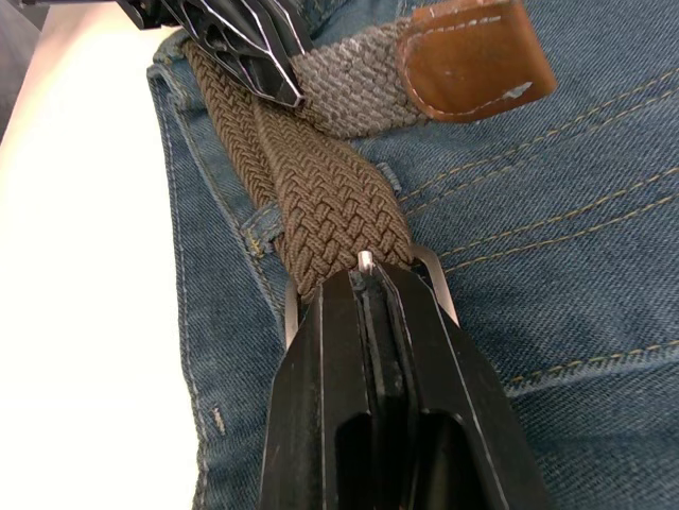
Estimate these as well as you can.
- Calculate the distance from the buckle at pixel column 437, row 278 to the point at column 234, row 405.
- 2.3 inches.
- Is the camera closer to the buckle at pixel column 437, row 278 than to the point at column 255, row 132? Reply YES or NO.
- YES.
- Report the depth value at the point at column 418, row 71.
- 4.2 inches.
